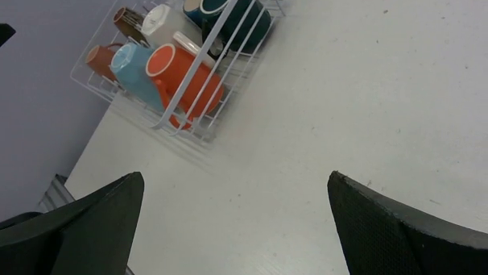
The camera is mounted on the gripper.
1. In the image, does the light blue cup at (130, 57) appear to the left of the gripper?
Yes.
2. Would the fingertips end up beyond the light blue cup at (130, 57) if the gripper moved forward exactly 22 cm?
No.
